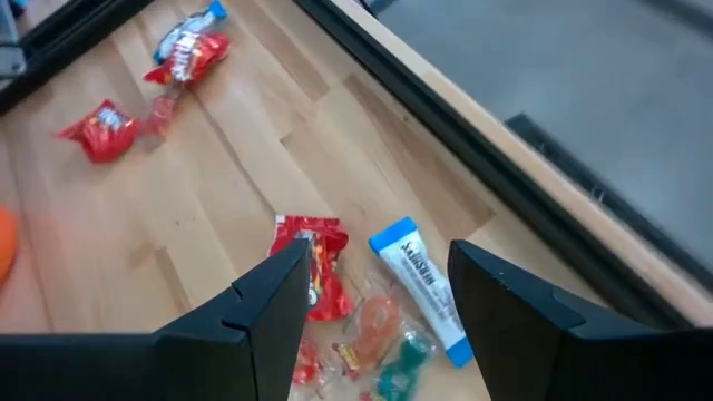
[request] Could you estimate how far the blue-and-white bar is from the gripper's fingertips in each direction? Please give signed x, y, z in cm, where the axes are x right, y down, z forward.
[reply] [3.1, 3.7, 11.7]
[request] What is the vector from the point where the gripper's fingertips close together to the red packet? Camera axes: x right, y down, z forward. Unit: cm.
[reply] [-3.5, 2.2, 13.5]
